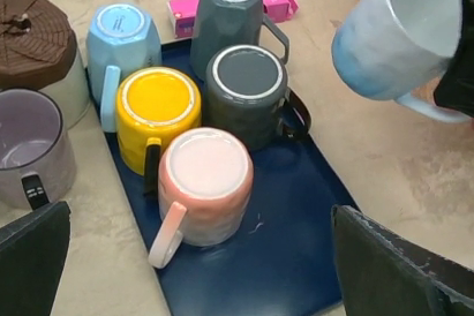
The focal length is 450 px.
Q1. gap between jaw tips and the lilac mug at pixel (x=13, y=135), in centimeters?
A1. 36.3cm

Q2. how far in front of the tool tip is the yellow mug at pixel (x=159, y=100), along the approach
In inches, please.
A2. 9.2in

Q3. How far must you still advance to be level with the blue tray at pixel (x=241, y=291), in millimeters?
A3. 95mm

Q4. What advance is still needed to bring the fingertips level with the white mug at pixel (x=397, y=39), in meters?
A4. 0.185m

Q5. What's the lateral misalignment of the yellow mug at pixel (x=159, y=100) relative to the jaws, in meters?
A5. left by 0.051m

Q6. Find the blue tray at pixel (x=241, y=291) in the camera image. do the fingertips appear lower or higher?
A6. higher

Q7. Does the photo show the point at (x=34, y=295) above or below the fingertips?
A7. below

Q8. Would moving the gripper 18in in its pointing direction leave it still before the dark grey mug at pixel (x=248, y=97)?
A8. no

